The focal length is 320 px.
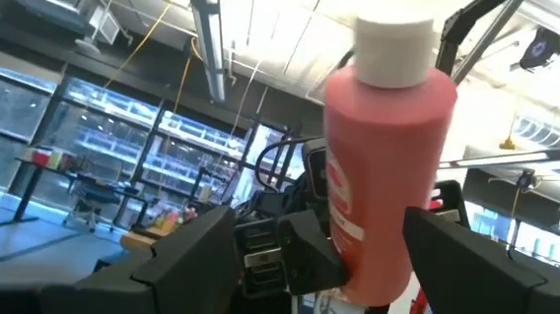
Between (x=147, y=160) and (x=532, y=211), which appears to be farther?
(x=532, y=211)

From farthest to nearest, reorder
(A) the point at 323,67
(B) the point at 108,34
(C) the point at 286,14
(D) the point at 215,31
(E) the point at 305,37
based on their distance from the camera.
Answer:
(B) the point at 108,34 > (A) the point at 323,67 > (E) the point at 305,37 > (C) the point at 286,14 > (D) the point at 215,31

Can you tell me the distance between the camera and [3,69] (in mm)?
4407

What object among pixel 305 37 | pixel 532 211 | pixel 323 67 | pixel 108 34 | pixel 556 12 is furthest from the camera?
pixel 532 211

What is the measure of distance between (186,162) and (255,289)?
4.530m

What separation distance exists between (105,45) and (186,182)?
2.236 metres

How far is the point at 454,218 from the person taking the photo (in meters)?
0.233

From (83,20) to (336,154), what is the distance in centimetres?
480.8

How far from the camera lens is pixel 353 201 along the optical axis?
12.9cm

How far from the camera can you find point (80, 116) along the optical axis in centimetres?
447.2

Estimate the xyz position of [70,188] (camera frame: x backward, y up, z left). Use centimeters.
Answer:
(-408.0, -39.4, 260.8)

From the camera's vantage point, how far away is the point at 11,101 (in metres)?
4.367

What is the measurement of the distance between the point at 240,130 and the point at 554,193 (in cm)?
515.5

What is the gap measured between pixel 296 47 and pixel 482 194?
3.824 metres

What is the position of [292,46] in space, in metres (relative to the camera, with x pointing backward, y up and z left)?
(-3.746, 1.292, -0.148)

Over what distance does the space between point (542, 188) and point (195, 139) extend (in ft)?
18.175

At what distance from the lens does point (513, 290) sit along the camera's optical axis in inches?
2.35

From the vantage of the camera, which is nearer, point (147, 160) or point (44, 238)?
point (44, 238)

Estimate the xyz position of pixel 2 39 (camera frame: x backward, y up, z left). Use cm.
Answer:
(-444.4, 156.8, 370.2)

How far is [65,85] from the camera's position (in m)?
4.507

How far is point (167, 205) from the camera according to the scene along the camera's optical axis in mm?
4387

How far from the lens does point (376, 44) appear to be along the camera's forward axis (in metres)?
0.098

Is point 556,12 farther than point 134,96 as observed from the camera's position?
No
